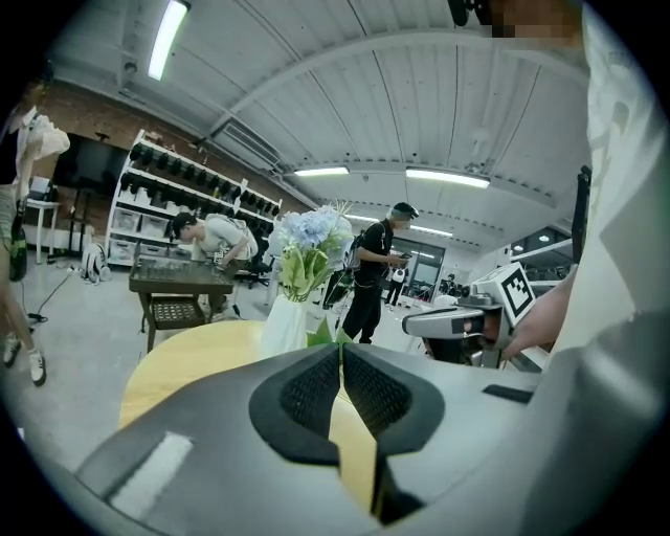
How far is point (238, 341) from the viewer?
14.79 inches

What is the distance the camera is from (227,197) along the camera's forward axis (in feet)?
8.154

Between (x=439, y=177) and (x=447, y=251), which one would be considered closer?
(x=439, y=177)

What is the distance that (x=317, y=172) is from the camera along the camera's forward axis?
108.38 inches

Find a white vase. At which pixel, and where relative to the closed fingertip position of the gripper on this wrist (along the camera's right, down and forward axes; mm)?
(283, 322), offset (-85, 27, 101)

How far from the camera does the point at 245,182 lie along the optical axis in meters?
2.586

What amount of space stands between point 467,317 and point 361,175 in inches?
142.84

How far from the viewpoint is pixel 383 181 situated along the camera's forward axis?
3.116 m

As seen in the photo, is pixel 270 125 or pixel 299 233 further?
pixel 270 125

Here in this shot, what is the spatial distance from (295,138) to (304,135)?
8.93 inches

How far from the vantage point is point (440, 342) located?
0.200 metres

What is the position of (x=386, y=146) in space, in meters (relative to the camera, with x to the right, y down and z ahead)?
(0.764, -1.870, 2.056)

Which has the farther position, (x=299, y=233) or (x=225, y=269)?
(x=225, y=269)

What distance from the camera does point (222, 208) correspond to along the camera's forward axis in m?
2.416

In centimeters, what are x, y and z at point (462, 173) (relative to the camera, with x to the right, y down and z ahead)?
(167.6, -125.5, 162.2)

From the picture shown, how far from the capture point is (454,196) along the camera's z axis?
2.624m

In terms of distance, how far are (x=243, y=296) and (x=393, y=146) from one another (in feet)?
10.967

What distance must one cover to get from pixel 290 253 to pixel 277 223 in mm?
3713
